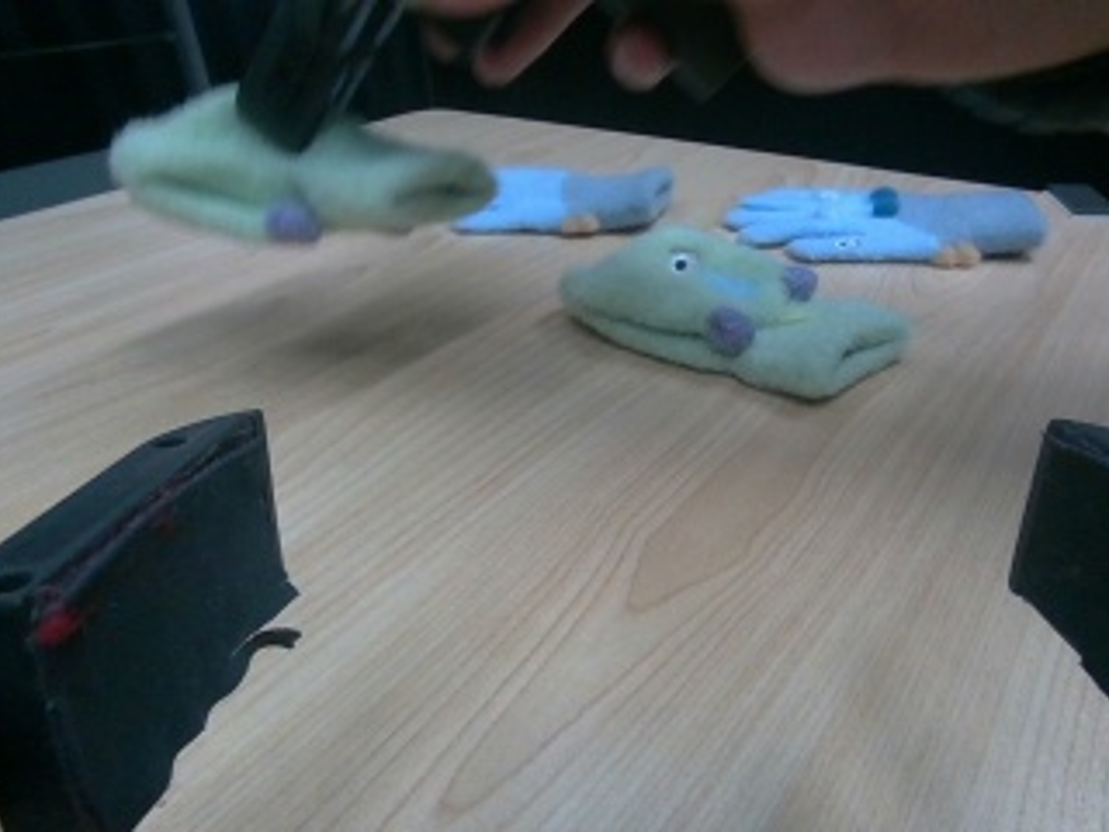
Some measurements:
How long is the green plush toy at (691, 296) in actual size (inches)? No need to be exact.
about 4 in
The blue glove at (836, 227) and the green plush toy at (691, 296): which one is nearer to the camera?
the green plush toy
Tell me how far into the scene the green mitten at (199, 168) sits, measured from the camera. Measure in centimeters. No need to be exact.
about 23 cm
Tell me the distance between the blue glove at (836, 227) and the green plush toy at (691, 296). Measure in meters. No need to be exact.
about 0.13 m
